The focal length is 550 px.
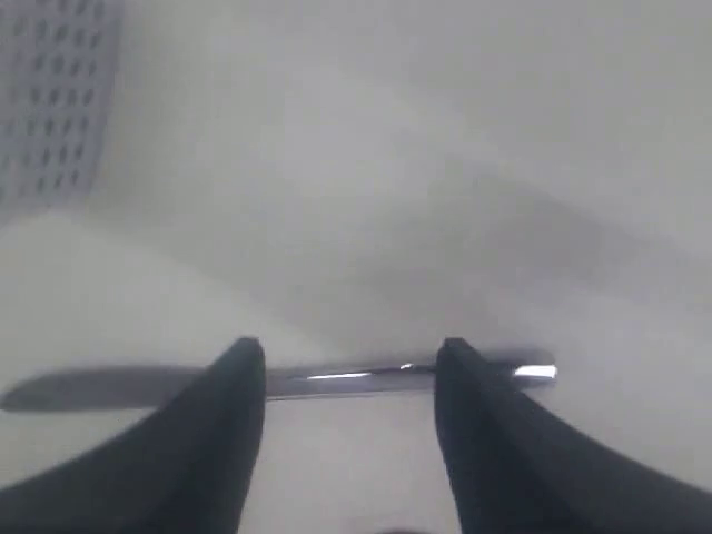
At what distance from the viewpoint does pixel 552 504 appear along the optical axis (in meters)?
0.061

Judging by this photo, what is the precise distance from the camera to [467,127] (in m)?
0.165

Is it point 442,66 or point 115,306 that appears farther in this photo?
point 115,306

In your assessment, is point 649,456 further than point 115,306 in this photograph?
No

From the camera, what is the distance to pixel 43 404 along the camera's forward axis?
0.226 meters

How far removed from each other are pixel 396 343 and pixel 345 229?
4.2 centimetres

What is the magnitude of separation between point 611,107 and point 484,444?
11.0 cm

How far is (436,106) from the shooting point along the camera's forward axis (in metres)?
0.166

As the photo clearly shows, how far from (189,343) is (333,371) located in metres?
0.056

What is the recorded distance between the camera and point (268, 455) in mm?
205

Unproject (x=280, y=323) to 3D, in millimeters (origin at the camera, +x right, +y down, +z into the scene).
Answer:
(-26, 29, 194)

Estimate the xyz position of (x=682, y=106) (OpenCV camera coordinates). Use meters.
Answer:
(0.090, -0.037, 0.151)

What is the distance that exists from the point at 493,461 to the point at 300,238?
115mm

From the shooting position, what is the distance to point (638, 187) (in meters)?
0.158

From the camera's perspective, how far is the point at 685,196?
0.156 meters

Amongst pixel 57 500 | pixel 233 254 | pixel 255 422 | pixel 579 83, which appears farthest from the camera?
pixel 233 254

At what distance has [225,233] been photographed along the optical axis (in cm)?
19.2
